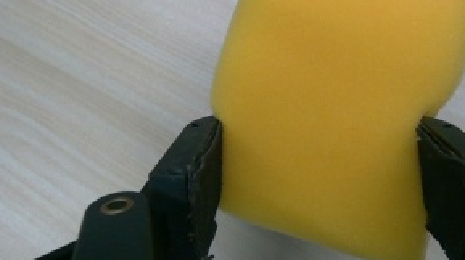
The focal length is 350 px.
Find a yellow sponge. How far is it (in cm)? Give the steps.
Pixel: (349, 42)
Edge pixels: (223, 48), (446, 97)
Span in the image = sqrt((446 - 223)^2 + (97 - 48)^2) = 228 px
Actual span ≈ 6.7 cm
Distance = focal length * actual span / span in the image = 350 * 6.7 / 228 = 10.3 cm
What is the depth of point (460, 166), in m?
0.073
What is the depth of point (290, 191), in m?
0.097
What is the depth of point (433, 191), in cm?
8.6
